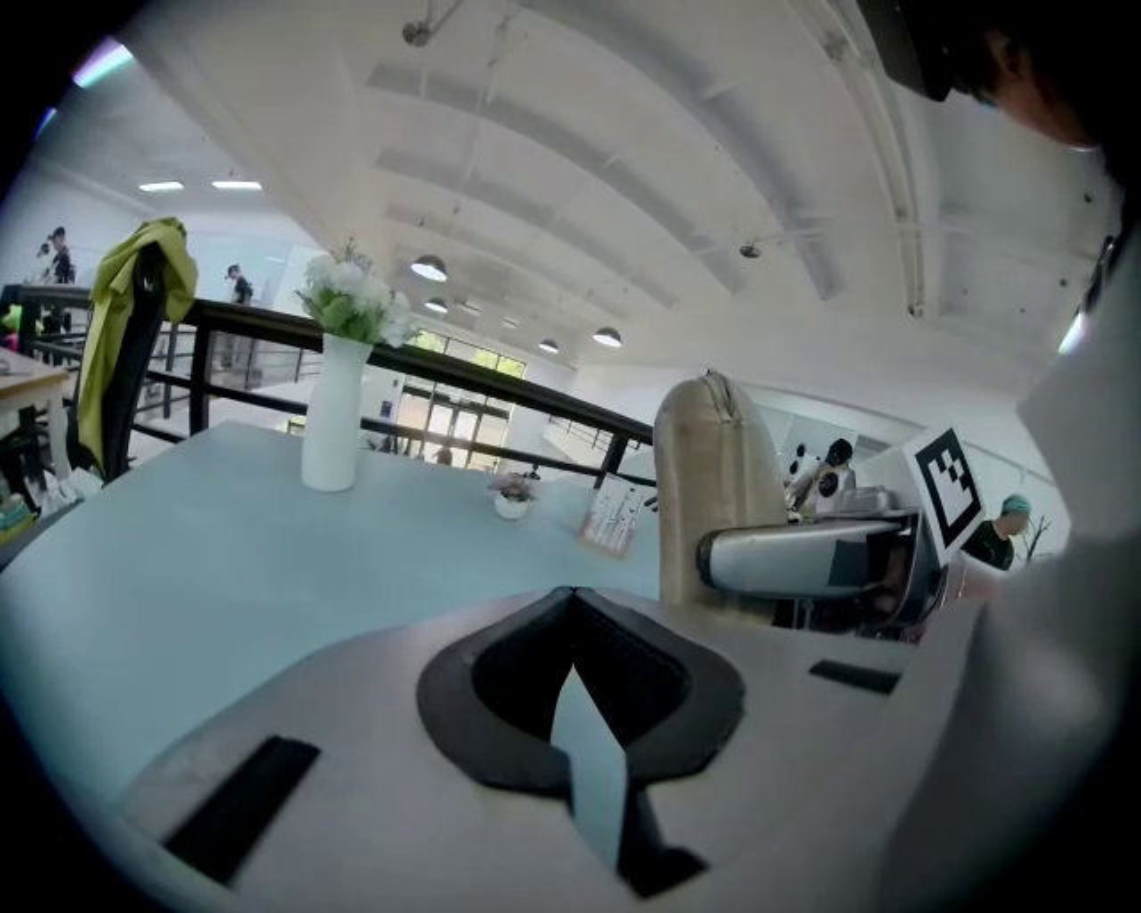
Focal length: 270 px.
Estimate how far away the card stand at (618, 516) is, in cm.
51.1
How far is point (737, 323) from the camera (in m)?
3.585
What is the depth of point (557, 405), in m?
0.819
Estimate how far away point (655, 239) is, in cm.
301.2
